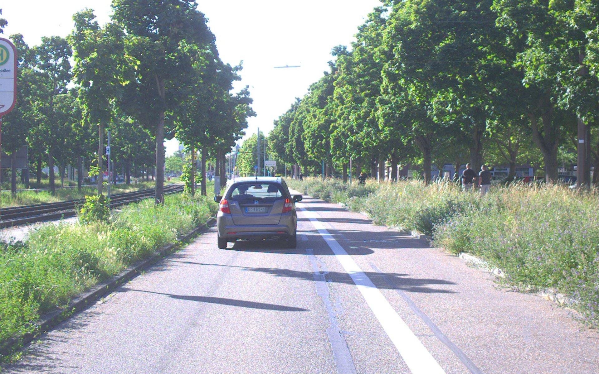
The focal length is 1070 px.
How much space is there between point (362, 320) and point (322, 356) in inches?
92.5

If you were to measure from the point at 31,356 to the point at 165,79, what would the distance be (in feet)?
74.1

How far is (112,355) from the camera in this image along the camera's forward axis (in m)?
9.04

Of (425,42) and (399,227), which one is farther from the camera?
(425,42)

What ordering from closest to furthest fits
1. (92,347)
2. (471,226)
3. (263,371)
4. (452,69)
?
(263,371), (92,347), (471,226), (452,69)

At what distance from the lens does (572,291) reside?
12232mm

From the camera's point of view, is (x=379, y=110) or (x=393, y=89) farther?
(x=379, y=110)

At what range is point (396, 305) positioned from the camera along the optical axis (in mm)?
12684

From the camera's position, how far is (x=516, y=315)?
1163 centimetres

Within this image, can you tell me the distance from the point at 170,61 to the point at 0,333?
74.3 ft

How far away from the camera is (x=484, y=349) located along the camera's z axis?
944 cm

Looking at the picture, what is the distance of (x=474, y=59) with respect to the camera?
41.4 meters

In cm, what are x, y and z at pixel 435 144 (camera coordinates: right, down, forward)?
(886, -248, 6856)

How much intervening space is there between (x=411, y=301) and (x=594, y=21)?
58.8 feet

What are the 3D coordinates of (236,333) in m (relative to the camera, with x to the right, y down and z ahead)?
(-0.59, 1.44, 10.29)

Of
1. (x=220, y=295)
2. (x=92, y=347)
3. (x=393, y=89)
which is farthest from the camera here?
(x=393, y=89)

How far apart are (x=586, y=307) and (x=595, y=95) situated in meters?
26.9

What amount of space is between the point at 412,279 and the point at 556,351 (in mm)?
6444

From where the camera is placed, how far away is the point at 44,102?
63107 mm

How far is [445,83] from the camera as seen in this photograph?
4112 cm

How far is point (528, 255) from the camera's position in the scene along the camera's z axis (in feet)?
44.8

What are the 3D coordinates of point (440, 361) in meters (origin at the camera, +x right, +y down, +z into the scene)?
(1.19, 1.47, 8.87)

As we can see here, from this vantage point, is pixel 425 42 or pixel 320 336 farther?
pixel 425 42
